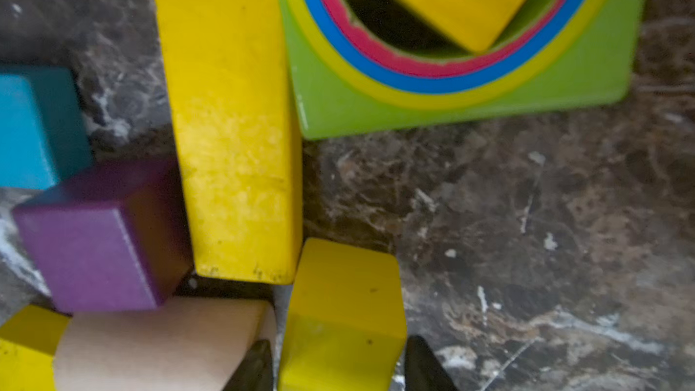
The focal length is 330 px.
Prompt: Would tapping the long yellow bar near (231, 80) from the left move it closer to the middle of the image?
Response: Yes.

Prompt: If the small yellow cube near (342, 284) tows the long yellow bar near (231, 80) behind it, which way is the pair heading in the image, right or left?
Response: Right.

Prompt: A gripper sweeps horizontally across the image from the left edge to the right edge. Which does it pass first, the small yellow cube near (342, 284) or the bare wooden cylinder near (159, 355)?
Response: The bare wooden cylinder.

Prompt: Drag the bare wooden cylinder near (159, 355) horizontally toward the nearest side edge of the frame. Which of its sides is at the back, right or left?
Response: Right.

Prompt: After applying np.flipud to the image, which would appear lower, the long yellow bar near (231, 80) or the small yellow cube near (342, 284)?
Response: The long yellow bar.

